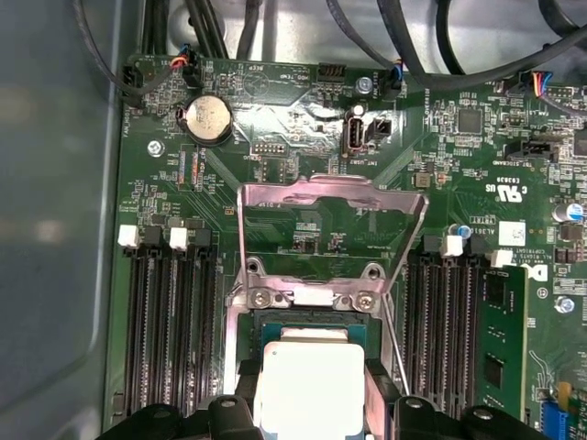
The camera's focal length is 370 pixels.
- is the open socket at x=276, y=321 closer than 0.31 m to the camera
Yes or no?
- yes
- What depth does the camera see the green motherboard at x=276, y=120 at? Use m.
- 0.168 m
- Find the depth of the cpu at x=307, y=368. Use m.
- 0.150 m
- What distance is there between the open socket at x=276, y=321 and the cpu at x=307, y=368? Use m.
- 0.023 m
